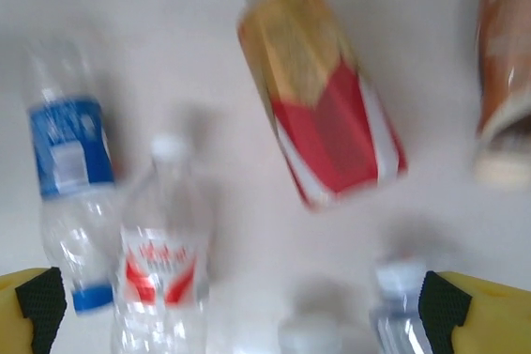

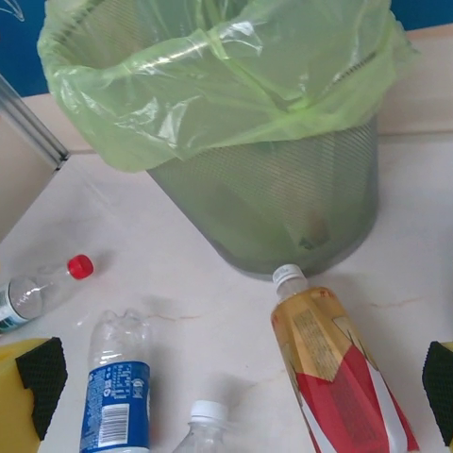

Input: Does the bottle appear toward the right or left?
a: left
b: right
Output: a: left
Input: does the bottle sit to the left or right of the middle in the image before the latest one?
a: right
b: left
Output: b: left
